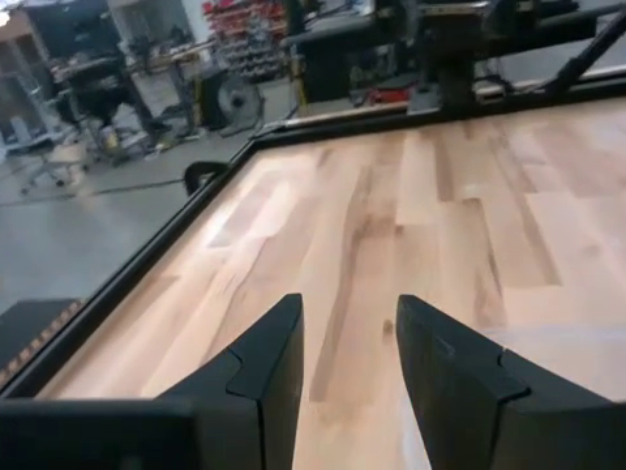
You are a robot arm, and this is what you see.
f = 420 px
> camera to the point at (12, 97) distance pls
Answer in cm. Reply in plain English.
The depth is 350.1cm.
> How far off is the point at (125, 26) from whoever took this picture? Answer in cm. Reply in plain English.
352.0cm, roughly.
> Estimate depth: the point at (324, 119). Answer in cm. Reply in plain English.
The point at (324, 119) sits about 77.9cm away.
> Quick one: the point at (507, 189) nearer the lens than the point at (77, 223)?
yes
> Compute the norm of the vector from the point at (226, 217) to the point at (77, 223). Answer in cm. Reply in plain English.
It comes to 250.0cm.
